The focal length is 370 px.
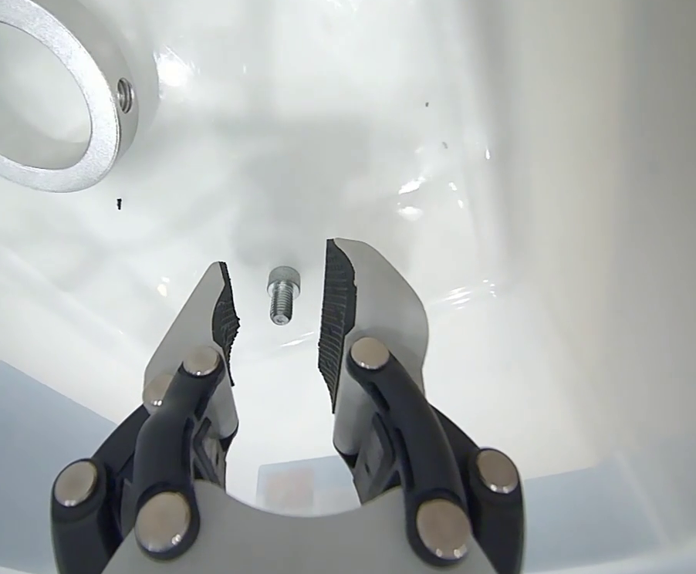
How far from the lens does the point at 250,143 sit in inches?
4.08

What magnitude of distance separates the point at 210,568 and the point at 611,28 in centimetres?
14.1

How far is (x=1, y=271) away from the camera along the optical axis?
0.131m

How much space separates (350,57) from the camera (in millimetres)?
90

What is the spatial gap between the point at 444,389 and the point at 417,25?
0.180 m

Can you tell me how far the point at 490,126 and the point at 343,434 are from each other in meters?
0.093

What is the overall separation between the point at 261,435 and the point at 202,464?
194mm

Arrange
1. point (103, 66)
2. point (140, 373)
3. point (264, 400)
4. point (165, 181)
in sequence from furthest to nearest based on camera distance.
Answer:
1. point (264, 400)
2. point (140, 373)
3. point (165, 181)
4. point (103, 66)

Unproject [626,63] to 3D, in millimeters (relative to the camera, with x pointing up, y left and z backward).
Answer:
(58, -73, -97)

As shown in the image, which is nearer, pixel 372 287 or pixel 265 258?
pixel 372 287

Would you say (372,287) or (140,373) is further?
(140,373)

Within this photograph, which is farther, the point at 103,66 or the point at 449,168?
the point at 449,168

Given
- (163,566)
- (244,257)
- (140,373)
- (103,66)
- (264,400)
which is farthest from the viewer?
(264,400)

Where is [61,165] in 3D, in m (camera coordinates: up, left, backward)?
(0.033, 0.078, -0.090)

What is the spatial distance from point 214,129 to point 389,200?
58 mm

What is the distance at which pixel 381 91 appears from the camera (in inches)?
3.81

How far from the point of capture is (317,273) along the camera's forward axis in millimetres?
144

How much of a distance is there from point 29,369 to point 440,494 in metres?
0.222

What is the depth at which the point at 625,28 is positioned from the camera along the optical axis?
91 millimetres

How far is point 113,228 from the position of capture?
121mm

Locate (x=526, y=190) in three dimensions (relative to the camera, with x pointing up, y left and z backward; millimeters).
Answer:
(31, -57, -124)

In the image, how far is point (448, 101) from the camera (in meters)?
0.100

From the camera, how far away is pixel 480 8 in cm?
8.5
